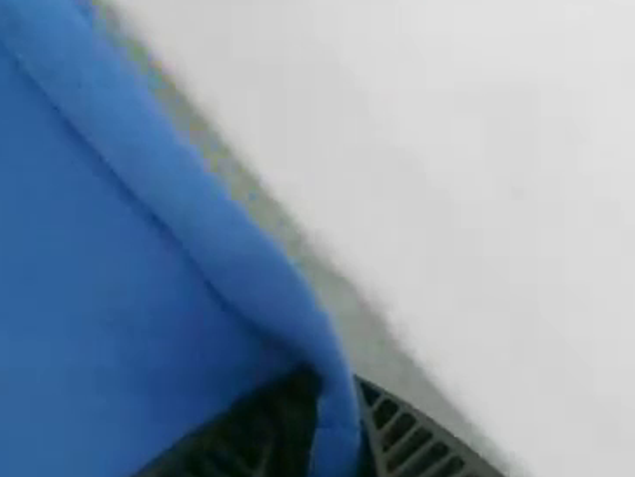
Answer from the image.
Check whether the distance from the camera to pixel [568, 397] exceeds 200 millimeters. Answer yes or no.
yes

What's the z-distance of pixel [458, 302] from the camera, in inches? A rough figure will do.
approximately 16 inches

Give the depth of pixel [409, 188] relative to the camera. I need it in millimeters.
approximately 396 millimeters

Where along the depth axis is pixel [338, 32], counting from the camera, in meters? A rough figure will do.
approximately 0.37 meters

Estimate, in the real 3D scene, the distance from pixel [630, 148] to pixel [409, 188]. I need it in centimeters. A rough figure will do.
approximately 11 centimeters

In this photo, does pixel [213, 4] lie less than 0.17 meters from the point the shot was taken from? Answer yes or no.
no

